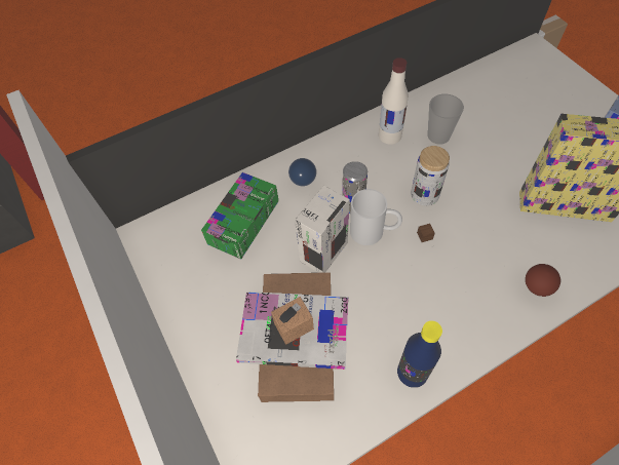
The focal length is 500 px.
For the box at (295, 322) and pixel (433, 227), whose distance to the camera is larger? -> pixel (433, 227)
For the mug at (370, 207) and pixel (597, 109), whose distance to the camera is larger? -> pixel (597, 109)
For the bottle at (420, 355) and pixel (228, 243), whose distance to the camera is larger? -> pixel (228, 243)
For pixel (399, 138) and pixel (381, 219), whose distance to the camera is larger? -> pixel (399, 138)
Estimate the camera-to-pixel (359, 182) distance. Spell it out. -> one hundred five centimetres
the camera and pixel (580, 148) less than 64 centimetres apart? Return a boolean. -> false
